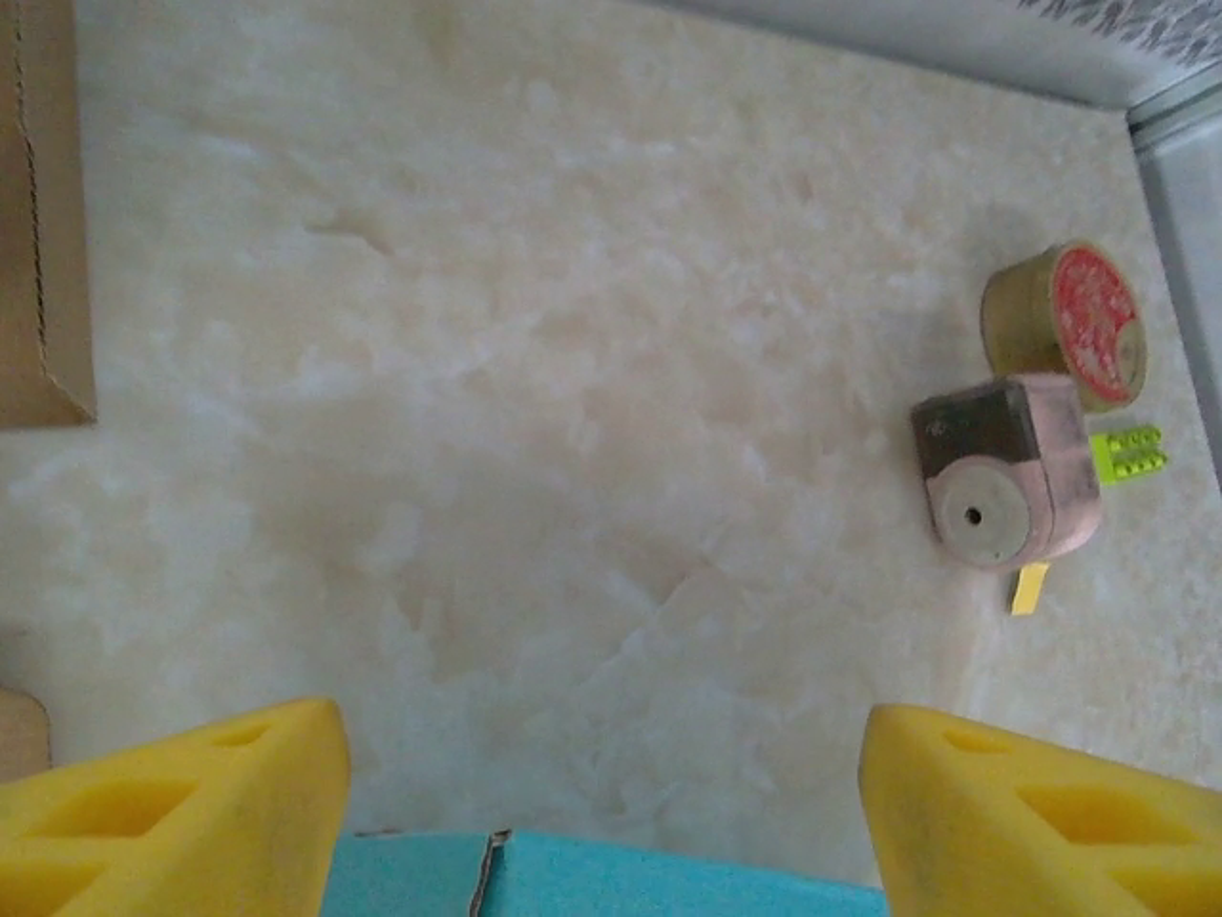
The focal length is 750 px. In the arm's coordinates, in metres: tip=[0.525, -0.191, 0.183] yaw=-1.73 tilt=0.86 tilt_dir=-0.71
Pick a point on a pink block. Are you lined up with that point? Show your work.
Pink block: at (1007, 472)
Spot straight below the gripper: (328, 687)
Gap right in the picture ≈ 0.276 m
Gap up in the picture ≈ 0.092 m
Picture right, in the arm's axes = (cos(yaw), sin(yaw)) = (cos(-1.73), sin(-1.73)) = (-0.159, -0.987)
Picture up, in the arm's axes = (-sin(yaw), cos(yaw)) = (0.987, -0.159)
Move = gap right × picture right + gap up × picture up = 0.276 × (-0.159, -0.987) + 0.092 × (0.987, -0.159) = (0.047, -0.287) m
Target = tip + move = (0.525, -0.191) + (0.047, -0.287) = (0.572, -0.478) m
Distance to move = √(0.047² + (-0.287)²) = 0.291 m
Lined up (within 0.02 m)? 0.291 ≥ 0.02, so no
